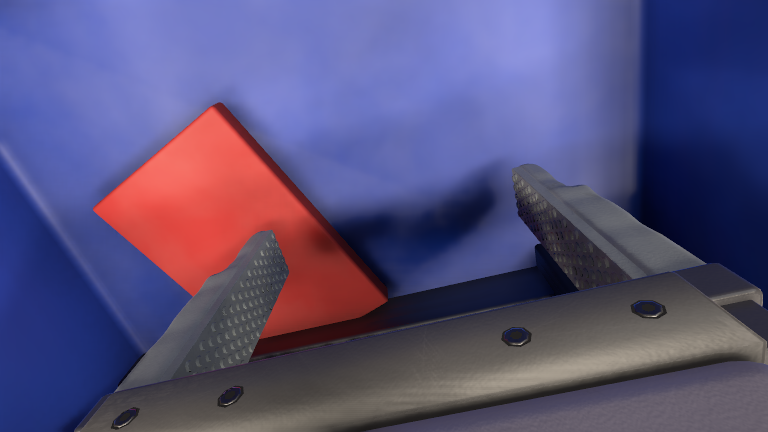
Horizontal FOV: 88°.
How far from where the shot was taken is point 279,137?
0.205 meters

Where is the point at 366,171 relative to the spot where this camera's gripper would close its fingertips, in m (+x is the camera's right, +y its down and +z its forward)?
(-0.014, -0.027, 0.028)

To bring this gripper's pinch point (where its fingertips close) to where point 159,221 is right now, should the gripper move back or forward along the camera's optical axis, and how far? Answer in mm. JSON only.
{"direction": "forward", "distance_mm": 25}

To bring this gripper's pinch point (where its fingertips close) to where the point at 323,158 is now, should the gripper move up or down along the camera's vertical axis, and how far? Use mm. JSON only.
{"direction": "up", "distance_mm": 33}

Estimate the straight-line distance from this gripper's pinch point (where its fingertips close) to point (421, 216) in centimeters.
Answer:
4.3

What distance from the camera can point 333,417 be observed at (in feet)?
0.198

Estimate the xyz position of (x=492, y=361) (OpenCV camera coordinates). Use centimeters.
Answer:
(1.7, 2.2, 6.2)

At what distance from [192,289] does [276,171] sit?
0.089 meters

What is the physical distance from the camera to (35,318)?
0.204 m

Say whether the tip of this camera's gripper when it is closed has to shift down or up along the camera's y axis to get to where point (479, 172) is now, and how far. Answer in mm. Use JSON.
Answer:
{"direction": "up", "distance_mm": 26}

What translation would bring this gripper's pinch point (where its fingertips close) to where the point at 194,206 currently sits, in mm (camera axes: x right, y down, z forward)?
(-103, -8, 22)

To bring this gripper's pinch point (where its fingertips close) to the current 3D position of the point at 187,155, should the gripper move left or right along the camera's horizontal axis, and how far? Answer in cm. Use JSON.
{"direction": "left", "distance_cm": 10.0}

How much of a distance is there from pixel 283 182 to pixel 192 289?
8.7 cm

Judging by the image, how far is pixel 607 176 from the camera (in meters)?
0.216

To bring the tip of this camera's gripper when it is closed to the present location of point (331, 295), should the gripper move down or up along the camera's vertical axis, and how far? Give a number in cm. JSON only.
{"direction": "down", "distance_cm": 4.3}

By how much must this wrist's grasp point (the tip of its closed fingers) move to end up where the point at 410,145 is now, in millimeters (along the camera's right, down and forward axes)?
(9, -40, 22)

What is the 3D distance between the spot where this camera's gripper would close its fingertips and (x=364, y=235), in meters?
0.048

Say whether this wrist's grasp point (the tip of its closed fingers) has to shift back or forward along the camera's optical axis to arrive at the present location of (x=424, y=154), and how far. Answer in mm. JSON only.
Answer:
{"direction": "forward", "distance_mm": 24}

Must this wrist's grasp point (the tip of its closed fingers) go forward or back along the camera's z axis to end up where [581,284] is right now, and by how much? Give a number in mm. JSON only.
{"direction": "back", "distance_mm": 66}

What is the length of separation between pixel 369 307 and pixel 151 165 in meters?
0.137
